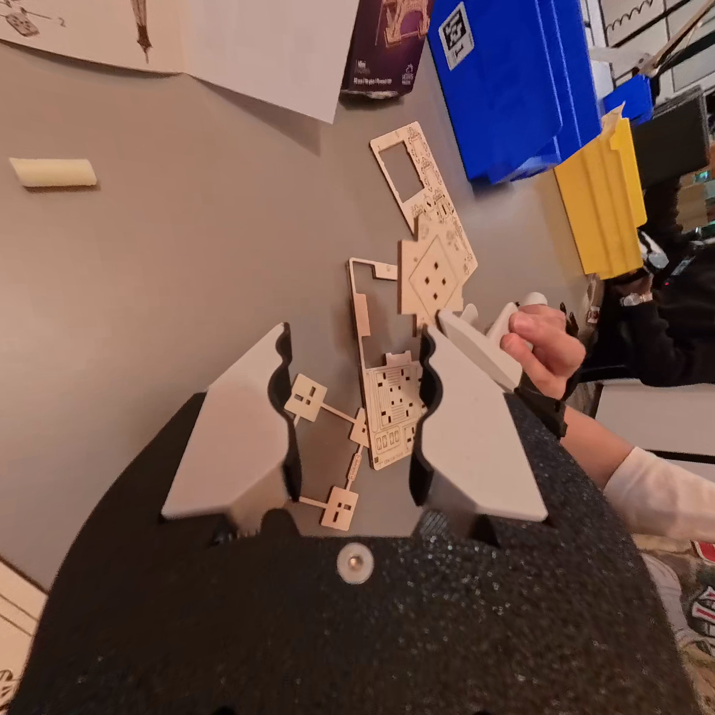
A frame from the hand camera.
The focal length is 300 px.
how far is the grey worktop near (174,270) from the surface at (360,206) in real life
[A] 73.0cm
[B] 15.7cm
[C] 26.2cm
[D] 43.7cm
[B]
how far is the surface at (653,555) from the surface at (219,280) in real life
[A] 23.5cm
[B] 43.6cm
[B]
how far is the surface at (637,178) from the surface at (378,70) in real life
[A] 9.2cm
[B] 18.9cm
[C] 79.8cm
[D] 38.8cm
[C]
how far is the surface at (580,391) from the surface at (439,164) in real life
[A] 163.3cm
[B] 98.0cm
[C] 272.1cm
[A]
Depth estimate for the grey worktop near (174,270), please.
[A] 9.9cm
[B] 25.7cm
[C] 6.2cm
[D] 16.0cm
[D]
